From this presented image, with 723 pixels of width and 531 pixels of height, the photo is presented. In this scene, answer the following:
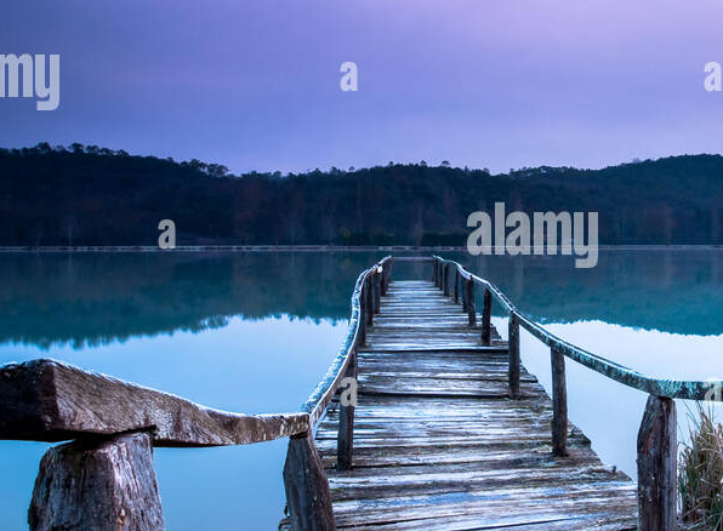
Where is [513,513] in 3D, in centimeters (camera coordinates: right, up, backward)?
(96, -157, -456)

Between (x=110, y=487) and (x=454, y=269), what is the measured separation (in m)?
18.0

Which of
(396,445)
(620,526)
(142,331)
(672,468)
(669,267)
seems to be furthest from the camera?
(669,267)

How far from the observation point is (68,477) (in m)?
1.60

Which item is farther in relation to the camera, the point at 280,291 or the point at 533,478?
the point at 280,291

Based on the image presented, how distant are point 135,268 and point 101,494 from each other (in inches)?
2622

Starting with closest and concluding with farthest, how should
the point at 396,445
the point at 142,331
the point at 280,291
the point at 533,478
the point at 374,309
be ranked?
the point at 533,478 → the point at 396,445 → the point at 374,309 → the point at 142,331 → the point at 280,291

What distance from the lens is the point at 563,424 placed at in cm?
577

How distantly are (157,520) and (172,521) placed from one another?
7666 millimetres

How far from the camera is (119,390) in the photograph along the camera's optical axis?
1651mm

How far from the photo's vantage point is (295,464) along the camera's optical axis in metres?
3.20

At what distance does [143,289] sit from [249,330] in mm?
20990

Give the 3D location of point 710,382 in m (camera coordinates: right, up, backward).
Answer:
(1.54, -0.52, -3.05)

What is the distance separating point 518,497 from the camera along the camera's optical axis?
16.0ft

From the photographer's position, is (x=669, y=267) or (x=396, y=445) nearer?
(x=396, y=445)

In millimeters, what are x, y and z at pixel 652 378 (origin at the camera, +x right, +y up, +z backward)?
(1467, -579, -3540)

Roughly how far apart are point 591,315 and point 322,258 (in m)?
53.6

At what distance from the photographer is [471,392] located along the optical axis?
27.6 ft

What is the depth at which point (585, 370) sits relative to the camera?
52.8 ft

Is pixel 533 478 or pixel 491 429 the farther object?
pixel 491 429

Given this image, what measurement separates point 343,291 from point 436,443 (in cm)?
3342

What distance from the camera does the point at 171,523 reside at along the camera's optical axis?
8.85 metres

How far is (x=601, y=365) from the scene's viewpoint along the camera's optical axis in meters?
4.60
